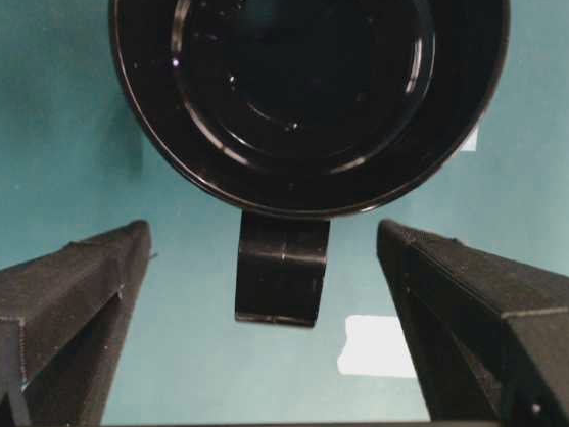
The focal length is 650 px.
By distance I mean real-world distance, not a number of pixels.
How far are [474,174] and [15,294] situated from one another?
0.129 metres

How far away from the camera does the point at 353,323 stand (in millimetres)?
188

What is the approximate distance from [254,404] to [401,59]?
106mm

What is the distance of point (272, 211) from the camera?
0.390 ft

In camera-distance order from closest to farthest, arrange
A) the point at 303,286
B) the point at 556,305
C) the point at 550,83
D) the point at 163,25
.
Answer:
1. the point at 556,305
2. the point at 303,286
3. the point at 163,25
4. the point at 550,83

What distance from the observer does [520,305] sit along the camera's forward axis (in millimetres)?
91

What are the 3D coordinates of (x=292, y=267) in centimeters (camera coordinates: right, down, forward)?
(0.2, 1.0, 12.1)

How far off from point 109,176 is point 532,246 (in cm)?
12.1

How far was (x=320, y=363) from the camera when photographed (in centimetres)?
19.0

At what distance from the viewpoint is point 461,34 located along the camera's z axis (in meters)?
0.134

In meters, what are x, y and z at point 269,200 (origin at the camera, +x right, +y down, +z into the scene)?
(-0.003, -0.002, 0.125)

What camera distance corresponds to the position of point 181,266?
0.613ft

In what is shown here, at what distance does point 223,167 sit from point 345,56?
0.168ft

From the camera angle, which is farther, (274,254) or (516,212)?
(516,212)

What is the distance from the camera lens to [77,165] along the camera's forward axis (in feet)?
0.601

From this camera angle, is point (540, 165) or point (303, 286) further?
point (540, 165)

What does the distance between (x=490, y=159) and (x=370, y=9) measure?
54 mm

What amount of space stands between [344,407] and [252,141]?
0.085 meters

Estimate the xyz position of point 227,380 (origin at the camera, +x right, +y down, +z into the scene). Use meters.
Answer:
(-0.017, 0.049, 0.191)

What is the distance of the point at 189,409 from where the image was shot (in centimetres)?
19.3

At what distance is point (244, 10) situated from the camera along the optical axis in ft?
0.539

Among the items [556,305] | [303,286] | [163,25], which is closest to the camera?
[556,305]
